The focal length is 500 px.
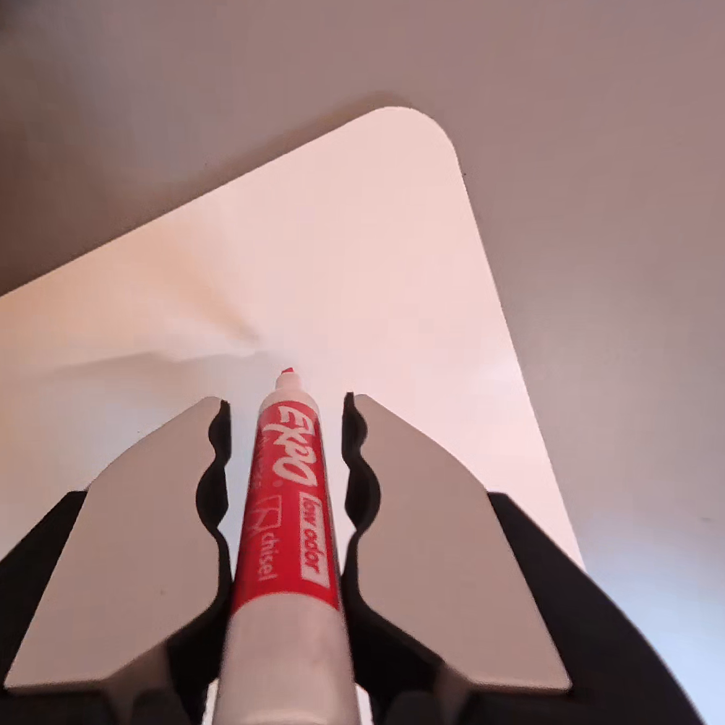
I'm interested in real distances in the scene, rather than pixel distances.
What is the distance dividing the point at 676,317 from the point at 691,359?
0.63 inches

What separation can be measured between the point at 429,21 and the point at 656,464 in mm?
162

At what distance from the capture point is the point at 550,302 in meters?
0.18

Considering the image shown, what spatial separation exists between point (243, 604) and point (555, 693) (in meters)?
0.04

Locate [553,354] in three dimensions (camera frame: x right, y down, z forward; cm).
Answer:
(6.2, 0.0, 18.3)

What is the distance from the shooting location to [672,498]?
19.5cm

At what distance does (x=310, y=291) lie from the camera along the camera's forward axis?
0.17 metres

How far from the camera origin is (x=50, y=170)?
0.16 m

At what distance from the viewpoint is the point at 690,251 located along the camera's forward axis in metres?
0.18

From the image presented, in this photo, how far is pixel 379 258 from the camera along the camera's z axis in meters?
0.17

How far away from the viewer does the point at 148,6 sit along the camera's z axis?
0.16m

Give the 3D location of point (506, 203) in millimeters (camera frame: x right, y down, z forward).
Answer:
(42, -48, 175)

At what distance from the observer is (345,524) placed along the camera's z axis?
18.0cm

